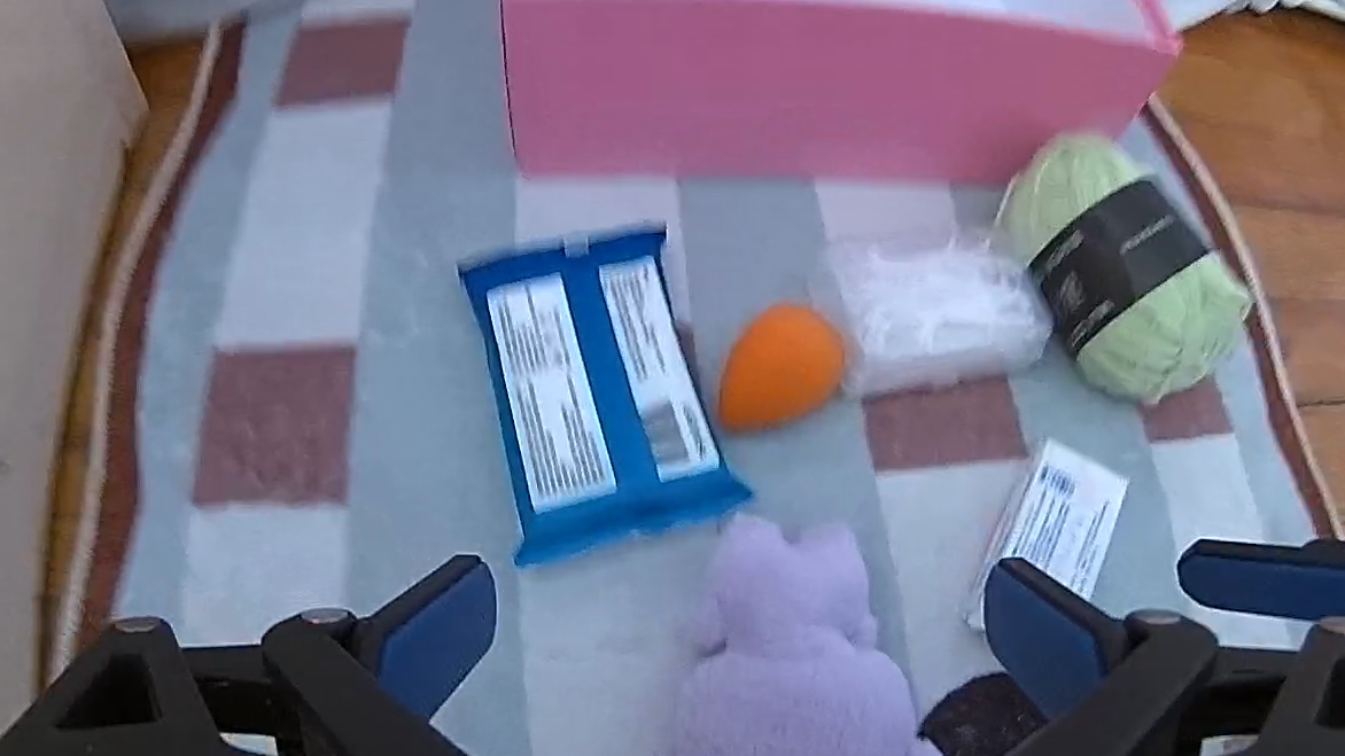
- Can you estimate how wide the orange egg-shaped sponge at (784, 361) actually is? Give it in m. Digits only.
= 0.044
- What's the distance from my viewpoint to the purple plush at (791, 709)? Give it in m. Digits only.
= 0.248
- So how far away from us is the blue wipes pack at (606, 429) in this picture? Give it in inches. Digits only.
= 11.4
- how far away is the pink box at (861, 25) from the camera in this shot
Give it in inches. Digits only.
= 12.0
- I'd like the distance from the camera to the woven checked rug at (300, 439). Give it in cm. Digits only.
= 29.2
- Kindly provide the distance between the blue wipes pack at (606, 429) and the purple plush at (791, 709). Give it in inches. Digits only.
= 4.4
